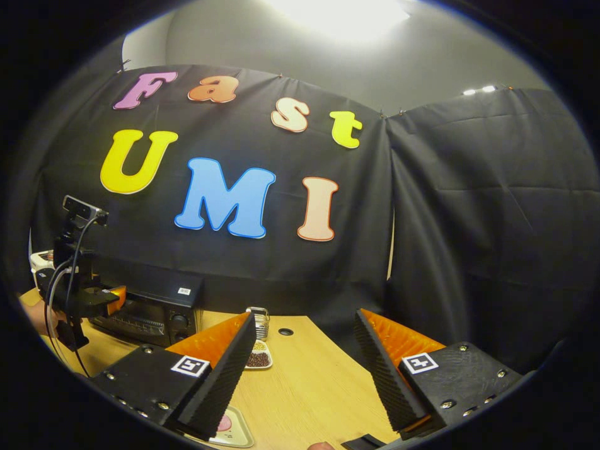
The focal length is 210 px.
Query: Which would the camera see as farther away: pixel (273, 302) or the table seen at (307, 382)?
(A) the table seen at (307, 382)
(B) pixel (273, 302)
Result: (B)
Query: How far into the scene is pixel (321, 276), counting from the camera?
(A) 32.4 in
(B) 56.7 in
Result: (A)
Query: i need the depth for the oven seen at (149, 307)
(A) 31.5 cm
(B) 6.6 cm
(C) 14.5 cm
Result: (A)
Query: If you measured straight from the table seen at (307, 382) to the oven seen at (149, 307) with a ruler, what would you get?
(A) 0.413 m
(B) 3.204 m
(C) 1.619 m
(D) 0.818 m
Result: (A)
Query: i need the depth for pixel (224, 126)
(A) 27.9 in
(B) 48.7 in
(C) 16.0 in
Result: (A)
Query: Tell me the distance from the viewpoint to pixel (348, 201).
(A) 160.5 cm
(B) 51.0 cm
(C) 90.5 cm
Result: (C)
